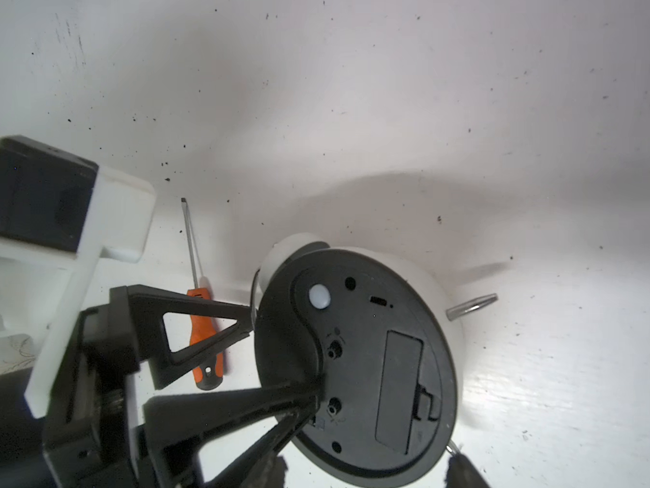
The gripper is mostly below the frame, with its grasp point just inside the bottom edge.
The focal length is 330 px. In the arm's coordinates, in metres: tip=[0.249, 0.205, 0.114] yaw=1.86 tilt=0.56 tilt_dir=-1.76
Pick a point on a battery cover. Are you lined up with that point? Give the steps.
Battery cover: at (397, 393)
Where the gripper would land: (423, 384)
Error right in the image ≈ -0.011 m
Error up in the image ≈ -0.007 m
Image right, in the arm's axes = (cos(yaw), sin(yaw)) = (cos(1.86), sin(1.86)) = (-0.285, 0.958)
Image up, in the arm's axes = (-sin(yaw), cos(yaw)) = (-0.958, -0.285)
Move = error right * image right + error up * image up = -0.011 * (-0.285, 0.958) + (-0.007) * (-0.958, -0.285) = (0.010, -0.009) m
Goal = tip + move = (0.249, 0.205) + (0.010, -0.009) = (0.259, 0.196) m
Length of the move = sqrt(0.010^2 + (-0.009)^2) = 0.013 m
Lined up (within 0.02 m)? 0.013 < 0.02, so yes
